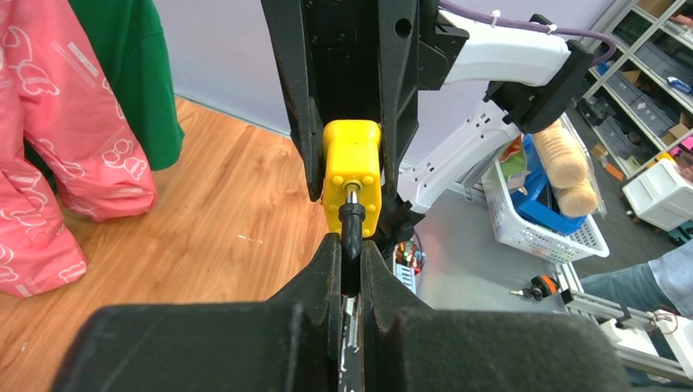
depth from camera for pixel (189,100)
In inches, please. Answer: 32.9
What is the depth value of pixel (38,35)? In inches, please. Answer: 11.1
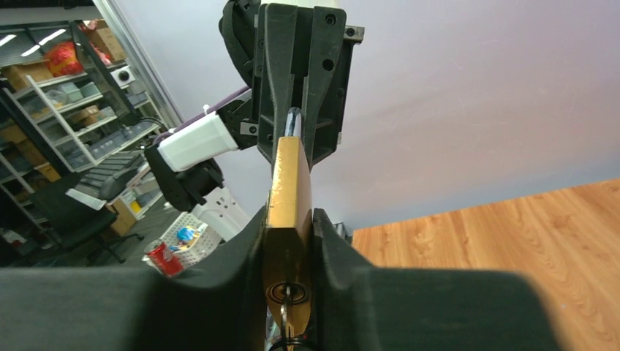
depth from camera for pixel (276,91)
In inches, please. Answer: 7.7
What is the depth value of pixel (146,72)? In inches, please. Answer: 29.6
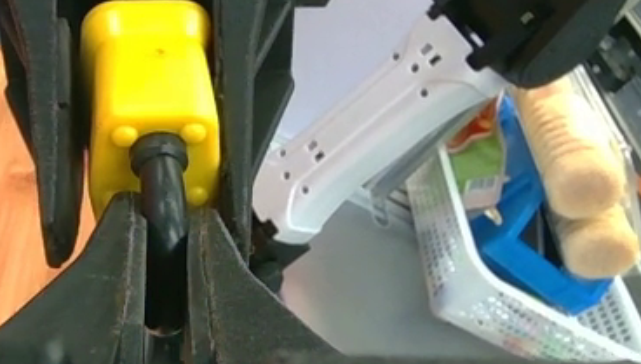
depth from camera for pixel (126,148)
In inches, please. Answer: 5.5
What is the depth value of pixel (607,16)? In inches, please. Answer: 18.9
